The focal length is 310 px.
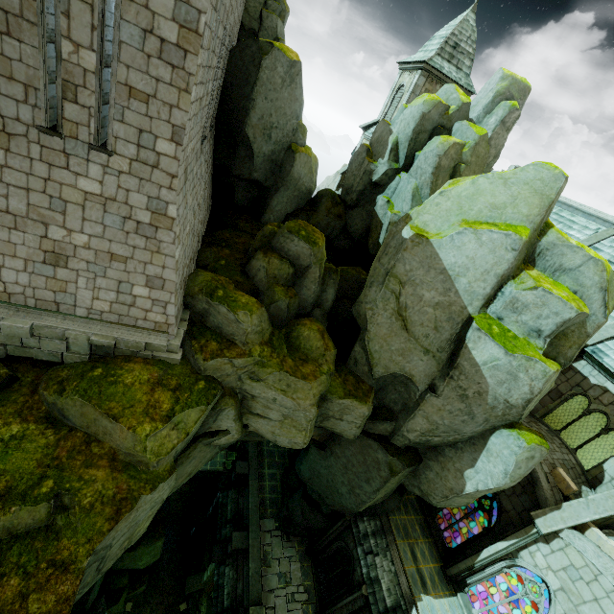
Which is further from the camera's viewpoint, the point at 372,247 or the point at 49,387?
the point at 372,247

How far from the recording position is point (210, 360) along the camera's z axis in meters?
9.86

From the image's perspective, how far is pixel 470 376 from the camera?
407 inches

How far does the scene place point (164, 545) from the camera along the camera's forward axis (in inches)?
1049

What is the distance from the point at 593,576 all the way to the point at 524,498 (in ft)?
9.35

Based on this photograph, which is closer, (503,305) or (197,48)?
(197,48)

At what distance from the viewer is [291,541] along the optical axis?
20.6 meters

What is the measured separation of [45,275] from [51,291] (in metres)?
0.44

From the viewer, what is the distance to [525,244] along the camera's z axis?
985 cm

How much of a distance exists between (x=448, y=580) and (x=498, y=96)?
25.9m

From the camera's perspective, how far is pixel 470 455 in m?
11.6

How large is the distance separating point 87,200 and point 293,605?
76.0 feet

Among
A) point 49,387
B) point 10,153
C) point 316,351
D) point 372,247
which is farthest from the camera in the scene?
point 372,247

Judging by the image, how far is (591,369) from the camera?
15.0m

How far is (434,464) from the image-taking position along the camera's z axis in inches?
502

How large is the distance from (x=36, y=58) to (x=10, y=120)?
144 cm

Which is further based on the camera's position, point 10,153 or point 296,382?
point 296,382

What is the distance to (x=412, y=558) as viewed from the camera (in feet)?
50.4

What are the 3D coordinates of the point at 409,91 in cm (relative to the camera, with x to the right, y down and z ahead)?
(903, -1903, 2712)

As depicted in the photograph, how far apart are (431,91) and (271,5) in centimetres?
1642

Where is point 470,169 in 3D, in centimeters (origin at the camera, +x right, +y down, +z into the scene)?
(886, -746, 1662)

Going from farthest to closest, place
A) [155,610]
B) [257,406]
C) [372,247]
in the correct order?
[155,610]
[372,247]
[257,406]

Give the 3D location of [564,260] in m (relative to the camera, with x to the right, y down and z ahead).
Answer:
(8.59, -1.55, 10.24)
